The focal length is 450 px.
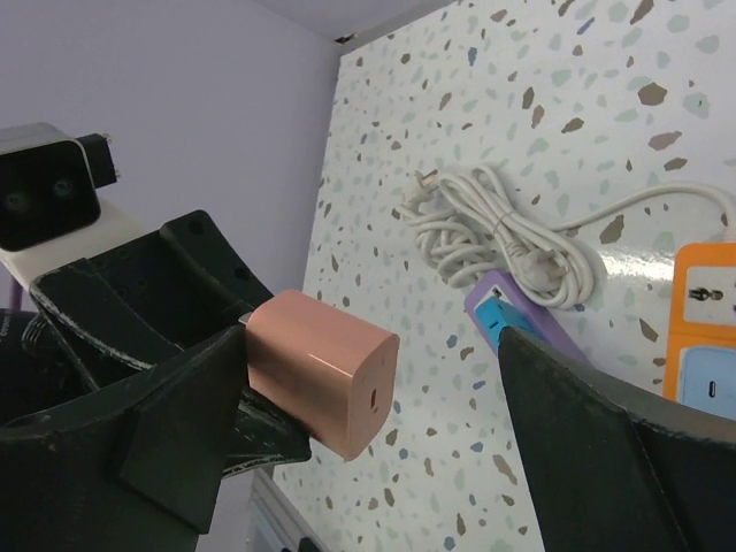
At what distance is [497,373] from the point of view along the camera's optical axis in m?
0.415

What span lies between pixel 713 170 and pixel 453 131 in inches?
10.15

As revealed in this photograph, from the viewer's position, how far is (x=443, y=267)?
42.1 cm

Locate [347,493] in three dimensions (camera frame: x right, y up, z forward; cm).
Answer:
(-3.8, -27.2, 58.1)

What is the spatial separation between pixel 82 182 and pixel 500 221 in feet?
1.016

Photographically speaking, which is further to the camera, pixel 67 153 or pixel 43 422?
pixel 67 153

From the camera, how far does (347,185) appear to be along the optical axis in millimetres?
657

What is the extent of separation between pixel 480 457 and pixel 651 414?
0.377m

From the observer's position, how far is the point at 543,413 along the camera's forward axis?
10.9 cm

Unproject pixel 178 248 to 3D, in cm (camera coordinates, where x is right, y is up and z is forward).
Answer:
(-8.9, 1.5, 20.3)

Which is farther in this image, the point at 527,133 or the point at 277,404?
the point at 527,133

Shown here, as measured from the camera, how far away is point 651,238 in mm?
320

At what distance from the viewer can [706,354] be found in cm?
22.6

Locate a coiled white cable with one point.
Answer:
(506, 236)

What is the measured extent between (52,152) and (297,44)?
63.7 centimetres

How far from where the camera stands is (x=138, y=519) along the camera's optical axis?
0.082 m

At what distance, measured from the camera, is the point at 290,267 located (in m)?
0.764

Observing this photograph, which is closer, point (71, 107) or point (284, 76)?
point (71, 107)
